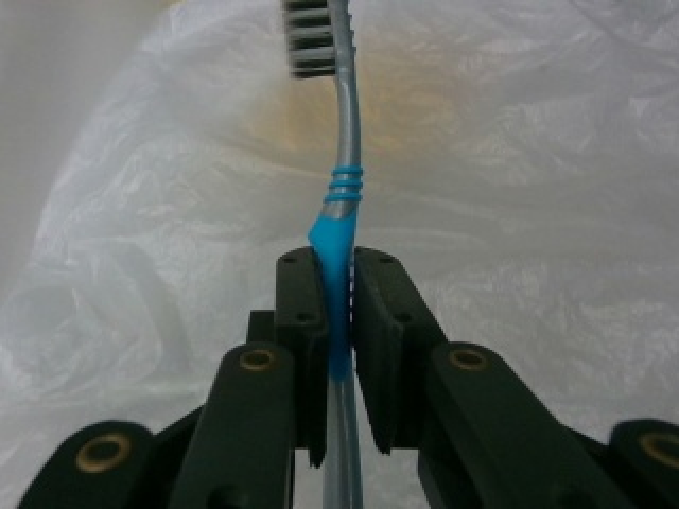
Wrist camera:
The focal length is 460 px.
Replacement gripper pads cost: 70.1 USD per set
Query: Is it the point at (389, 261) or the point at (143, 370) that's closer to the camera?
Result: The point at (389, 261)
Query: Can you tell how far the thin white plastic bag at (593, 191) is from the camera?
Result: About 7.1 in
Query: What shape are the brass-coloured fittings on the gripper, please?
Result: They are round and ring-shaped.
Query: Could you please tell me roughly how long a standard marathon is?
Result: A standard marathon is about 42.2 kilometres long.
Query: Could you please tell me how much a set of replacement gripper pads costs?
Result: 70.1 USD per set
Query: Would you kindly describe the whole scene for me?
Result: A black two-jawed gripper is holding a grey and blue toothbrush upright in the view, with its bristled head at the top. Behind it is a wrinkled, translucent whitish plastic sheet or bag, with a faint yellowish patch showing near the top.
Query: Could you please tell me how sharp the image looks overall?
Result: Somewhat soft and slightly blurry.
